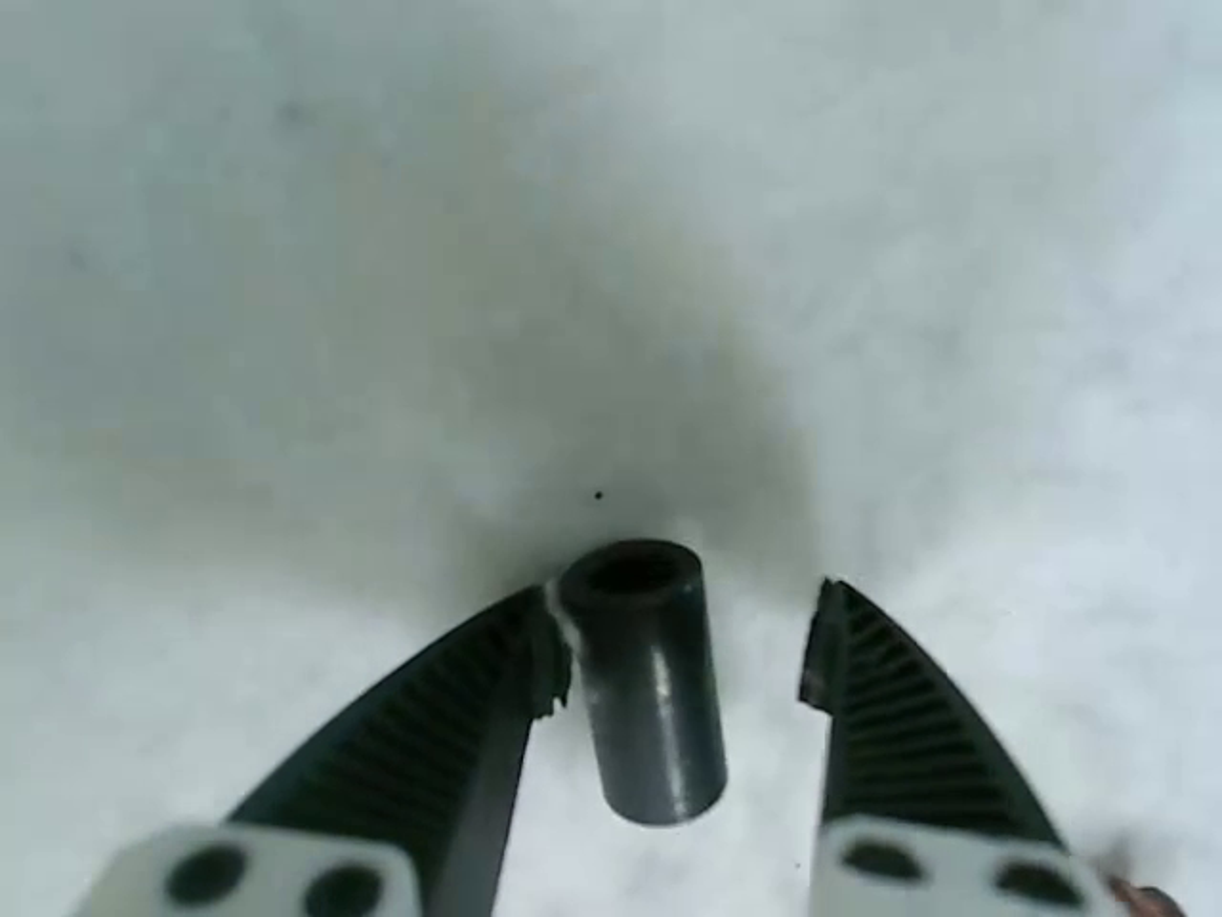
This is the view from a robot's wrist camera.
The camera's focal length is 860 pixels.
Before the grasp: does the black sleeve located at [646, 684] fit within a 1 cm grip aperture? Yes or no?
no
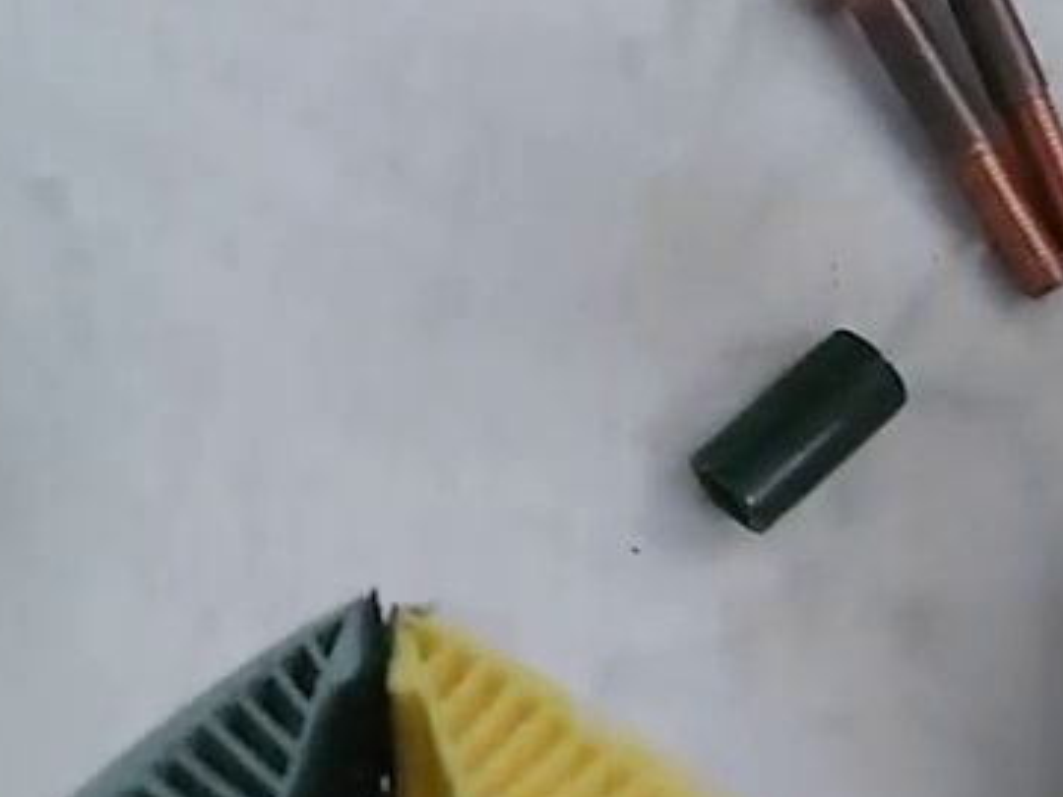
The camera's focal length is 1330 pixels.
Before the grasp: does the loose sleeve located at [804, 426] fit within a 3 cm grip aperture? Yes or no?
yes
